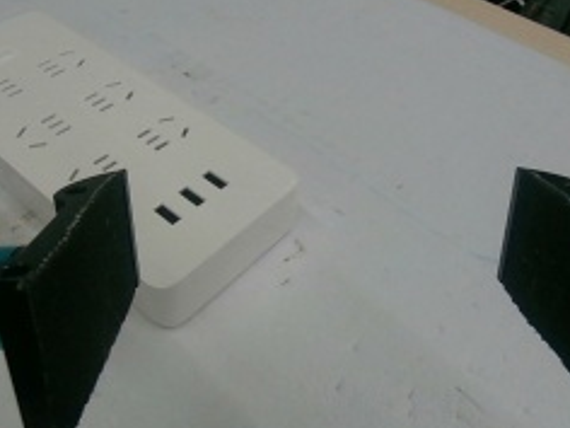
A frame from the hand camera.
Q: So how far away from us is pixel (363, 155) in this picture?
A: 29.6 centimetres
Q: please estimate depth for pixel (240, 1)
A: 40.7 centimetres
Q: I'm trying to figure out if pixel (288, 385) or pixel (20, 30) is closer to the camera. Which?
A: Pixel (288, 385)
